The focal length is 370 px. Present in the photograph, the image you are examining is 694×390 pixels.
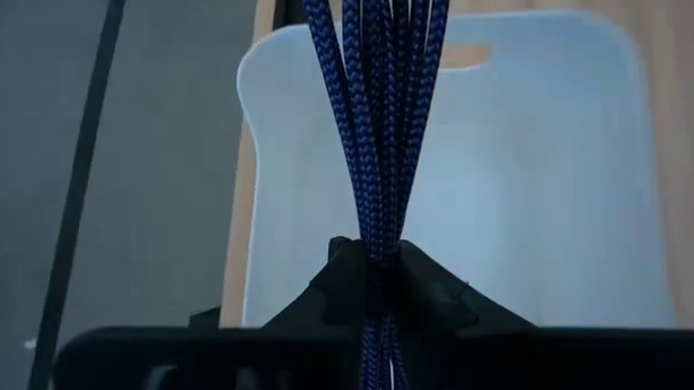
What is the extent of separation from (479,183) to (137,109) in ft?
4.103

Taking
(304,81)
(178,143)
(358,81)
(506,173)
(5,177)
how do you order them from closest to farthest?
(358,81), (304,81), (506,173), (178,143), (5,177)

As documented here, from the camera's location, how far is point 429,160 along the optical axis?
187 millimetres

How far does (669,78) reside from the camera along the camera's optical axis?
177 millimetres

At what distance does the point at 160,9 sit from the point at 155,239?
30.44 inches

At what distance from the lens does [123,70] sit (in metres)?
1.200

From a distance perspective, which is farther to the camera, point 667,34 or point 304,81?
point 667,34

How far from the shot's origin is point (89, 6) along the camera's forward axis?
1.334 metres

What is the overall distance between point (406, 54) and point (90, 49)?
1595 mm

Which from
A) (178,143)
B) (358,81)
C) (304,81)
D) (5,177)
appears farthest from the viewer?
(5,177)

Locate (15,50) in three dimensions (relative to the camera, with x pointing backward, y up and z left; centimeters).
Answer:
(-135.2, 53.6, 122.6)

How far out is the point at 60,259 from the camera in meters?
1.133

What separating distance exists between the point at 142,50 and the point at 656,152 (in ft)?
4.579

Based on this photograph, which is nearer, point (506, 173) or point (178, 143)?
point (506, 173)

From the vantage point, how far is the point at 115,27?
1.242 m

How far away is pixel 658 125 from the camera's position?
0.174m

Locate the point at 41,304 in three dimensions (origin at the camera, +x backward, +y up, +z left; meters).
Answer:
(-1.116, -0.338, 0.938)

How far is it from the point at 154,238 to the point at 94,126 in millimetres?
461

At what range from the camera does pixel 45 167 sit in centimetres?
122.5

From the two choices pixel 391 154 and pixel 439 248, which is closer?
pixel 391 154

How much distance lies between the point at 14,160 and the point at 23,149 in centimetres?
4.8

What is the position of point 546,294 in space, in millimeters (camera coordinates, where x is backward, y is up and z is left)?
(-167, -46, -93)

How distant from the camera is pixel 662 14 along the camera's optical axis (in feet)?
0.604
